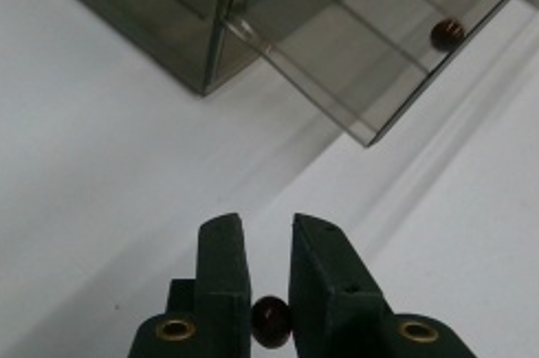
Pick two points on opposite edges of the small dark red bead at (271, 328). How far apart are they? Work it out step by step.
True span: about 1.0 cm
Edges: (271, 297), (271, 348)
Span in pixels = 348 - 297 = 51 px
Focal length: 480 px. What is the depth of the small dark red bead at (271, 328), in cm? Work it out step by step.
Distance = focal length * true span / span in pixels = 480 * 1.0 / 51 = 9.4 cm
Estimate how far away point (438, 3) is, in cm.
24.2
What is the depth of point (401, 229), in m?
0.18
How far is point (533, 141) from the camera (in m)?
0.21
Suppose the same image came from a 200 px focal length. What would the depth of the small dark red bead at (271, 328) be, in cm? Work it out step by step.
Distance = focal length * true span / span in pixels = 200 * 1.0 / 51 = 3.9 cm
